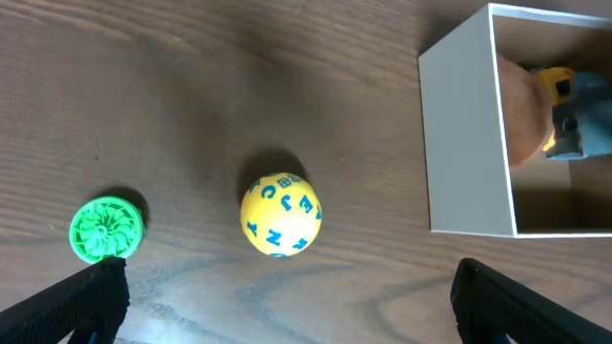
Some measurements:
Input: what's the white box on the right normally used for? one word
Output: Storage
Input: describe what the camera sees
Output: A yellow ball with blue letters and a round green object sit on a dark wood-grain surface, with an open white box holding a few items at the right and dark gripper fingers at the bottom.
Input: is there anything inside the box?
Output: Yes, a few items
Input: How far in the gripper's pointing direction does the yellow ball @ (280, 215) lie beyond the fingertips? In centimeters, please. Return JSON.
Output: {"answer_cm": 13.5}
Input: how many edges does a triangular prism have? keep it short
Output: 9 edges
